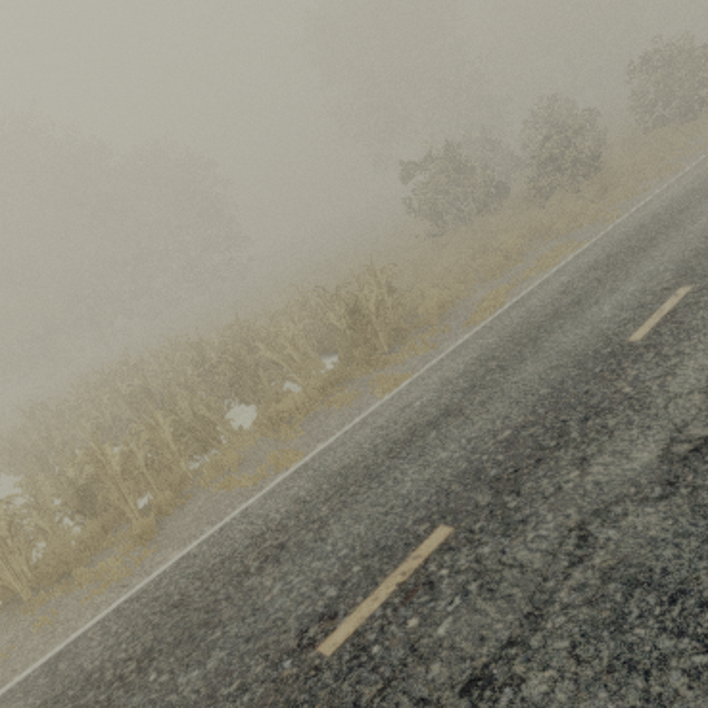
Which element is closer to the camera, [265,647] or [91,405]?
[265,647]

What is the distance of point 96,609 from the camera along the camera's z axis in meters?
7.71

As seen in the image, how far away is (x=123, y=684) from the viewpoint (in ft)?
18.3

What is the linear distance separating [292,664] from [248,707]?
19.0 inches

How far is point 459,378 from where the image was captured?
9872 millimetres

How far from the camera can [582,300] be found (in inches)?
434

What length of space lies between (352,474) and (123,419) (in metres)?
11.8

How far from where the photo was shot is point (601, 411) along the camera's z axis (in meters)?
7.10

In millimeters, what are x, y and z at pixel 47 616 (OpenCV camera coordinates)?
(-4293, 3673, 7920)

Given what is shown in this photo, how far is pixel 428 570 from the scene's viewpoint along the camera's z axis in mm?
5519

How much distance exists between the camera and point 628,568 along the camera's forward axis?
4769 mm

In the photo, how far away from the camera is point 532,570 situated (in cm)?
508

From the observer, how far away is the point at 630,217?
15651 mm

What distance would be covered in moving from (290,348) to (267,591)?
769 cm

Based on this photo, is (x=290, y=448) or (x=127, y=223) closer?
(x=290, y=448)

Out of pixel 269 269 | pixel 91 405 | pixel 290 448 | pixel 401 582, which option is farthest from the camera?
pixel 269 269

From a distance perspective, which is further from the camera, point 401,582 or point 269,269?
point 269,269

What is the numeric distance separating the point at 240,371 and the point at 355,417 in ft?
15.3

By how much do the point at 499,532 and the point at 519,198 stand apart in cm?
2312

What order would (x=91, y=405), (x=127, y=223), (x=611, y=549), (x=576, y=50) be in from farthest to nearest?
1. (x=576, y=50)
2. (x=127, y=223)
3. (x=91, y=405)
4. (x=611, y=549)
